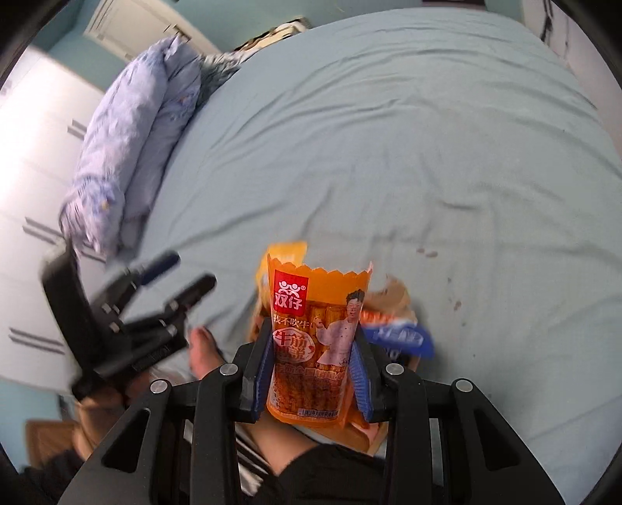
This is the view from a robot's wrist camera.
**Question:** is there an orange snack packet here
**Answer:** Yep.

**Question:** camera distance: point column 253, row 405 less than point column 510, row 309?
**Answer:** Yep.

**Question:** If I'm looking through this camera, how far away is point column 484, row 199?
**Answer:** In camera coordinates, point column 484, row 199 has a depth of 21.0 cm.

